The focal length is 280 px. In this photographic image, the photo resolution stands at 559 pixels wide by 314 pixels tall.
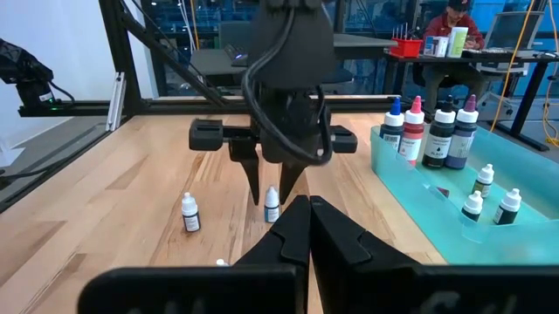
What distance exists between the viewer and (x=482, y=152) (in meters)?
0.458

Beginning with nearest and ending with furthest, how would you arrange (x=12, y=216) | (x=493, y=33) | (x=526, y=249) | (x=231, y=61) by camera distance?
(x=526, y=249), (x=12, y=216), (x=231, y=61), (x=493, y=33)

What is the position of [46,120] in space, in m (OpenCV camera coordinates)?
(-0.623, -0.099, 0.738)

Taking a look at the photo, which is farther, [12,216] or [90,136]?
[90,136]

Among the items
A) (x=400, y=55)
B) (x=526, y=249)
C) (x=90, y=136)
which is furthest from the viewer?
(x=400, y=55)

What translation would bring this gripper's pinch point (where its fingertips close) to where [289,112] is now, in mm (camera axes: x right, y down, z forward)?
(-6, -58, 136)

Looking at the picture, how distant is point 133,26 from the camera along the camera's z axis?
0.638 m

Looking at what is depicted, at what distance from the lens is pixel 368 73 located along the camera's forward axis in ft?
9.308

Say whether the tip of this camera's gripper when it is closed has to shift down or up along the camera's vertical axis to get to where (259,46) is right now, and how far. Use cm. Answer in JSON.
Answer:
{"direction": "up", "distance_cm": 9.7}

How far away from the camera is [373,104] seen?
0.784m

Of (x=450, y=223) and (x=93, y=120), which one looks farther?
(x=93, y=120)

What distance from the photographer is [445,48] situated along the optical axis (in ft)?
6.999

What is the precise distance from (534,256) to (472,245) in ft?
0.240

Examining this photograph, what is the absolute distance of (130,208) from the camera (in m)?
0.376

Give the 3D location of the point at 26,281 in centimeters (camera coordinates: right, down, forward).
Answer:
(-24.7, 11.8, 27.0)

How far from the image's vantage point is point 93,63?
93.82 inches

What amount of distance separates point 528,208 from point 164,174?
1.735 ft

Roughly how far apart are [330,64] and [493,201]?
340 mm

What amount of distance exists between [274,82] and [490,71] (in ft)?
9.961

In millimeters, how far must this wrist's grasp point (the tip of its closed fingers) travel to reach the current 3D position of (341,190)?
318

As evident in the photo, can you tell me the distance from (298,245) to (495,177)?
49.4cm

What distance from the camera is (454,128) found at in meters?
0.443

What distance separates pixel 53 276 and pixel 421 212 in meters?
0.397

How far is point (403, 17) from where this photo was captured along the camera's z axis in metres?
2.791

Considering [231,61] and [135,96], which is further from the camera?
[231,61]

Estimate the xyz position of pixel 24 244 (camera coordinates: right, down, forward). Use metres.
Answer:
(-0.289, 0.096, 0.313)

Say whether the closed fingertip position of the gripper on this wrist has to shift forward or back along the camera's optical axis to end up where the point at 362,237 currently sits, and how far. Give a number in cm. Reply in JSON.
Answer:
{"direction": "back", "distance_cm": 3.9}
